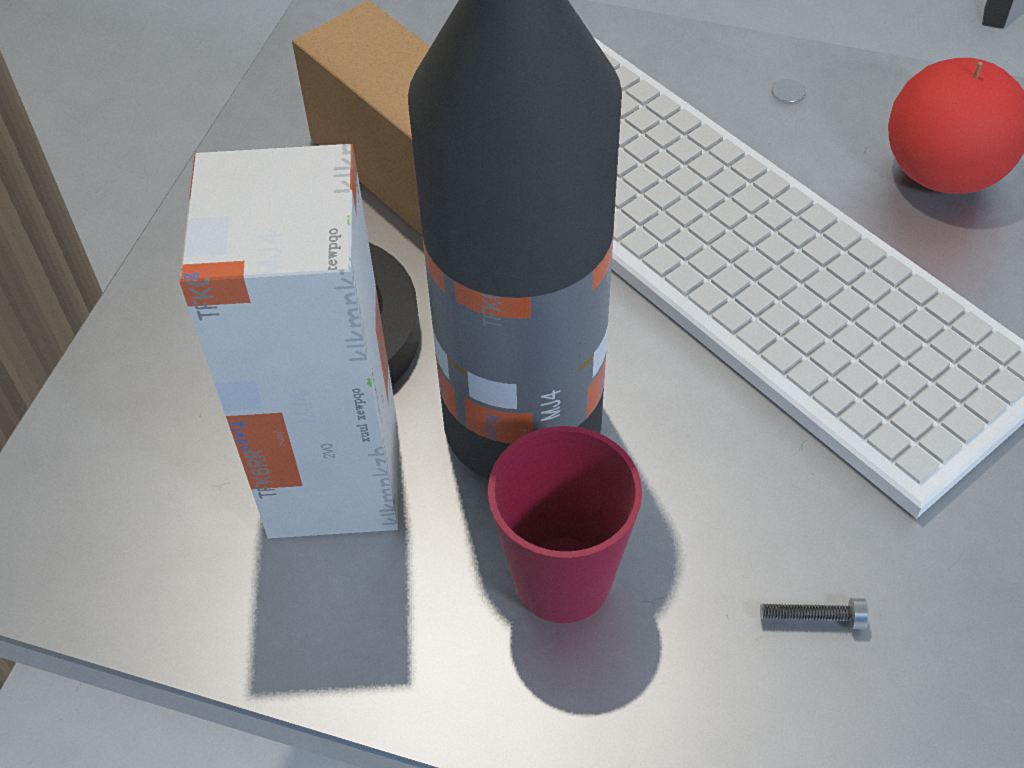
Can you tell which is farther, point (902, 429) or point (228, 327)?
point (902, 429)

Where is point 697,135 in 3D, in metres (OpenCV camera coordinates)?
(0.118, -0.158, 0.825)

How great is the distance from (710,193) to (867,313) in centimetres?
12.6

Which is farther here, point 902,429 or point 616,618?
point 902,429

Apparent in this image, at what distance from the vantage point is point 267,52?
0.908 m

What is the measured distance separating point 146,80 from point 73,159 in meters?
0.195

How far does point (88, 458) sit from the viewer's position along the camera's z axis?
2.324 ft

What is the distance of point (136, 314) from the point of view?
76.9 cm

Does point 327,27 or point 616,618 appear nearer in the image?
point 616,618

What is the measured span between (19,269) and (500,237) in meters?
0.911

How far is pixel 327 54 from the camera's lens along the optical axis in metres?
0.780

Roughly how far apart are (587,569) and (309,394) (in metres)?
0.147

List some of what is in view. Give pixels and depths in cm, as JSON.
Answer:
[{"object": "keyboard", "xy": [808, 301], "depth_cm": 74.2}, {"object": "cup", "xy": [564, 513], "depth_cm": 65.3}]

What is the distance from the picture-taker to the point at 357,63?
0.775m

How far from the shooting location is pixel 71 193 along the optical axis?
1918 mm

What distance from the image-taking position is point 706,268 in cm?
75.8

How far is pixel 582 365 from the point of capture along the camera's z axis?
0.627 meters

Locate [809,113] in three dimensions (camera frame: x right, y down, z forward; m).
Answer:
(0.198, -0.180, 0.860)
